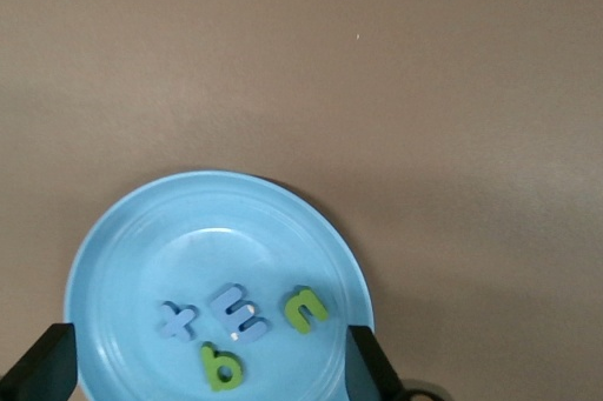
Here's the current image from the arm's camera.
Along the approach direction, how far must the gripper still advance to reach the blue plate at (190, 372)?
14.3 centimetres

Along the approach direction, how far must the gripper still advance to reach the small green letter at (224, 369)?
13.8 centimetres

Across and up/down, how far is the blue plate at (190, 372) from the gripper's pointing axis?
left: 2.4 centimetres; down: 8.5 centimetres

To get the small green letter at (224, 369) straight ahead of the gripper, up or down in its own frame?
down

